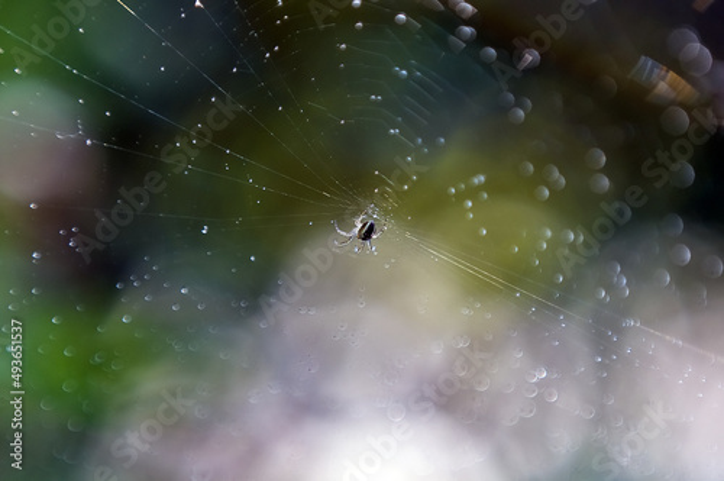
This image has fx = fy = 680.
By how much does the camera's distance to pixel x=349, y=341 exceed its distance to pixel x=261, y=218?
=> 0.022 meters
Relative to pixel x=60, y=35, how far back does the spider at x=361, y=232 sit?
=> 0.031 meters
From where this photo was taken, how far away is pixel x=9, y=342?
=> 0.123 meters
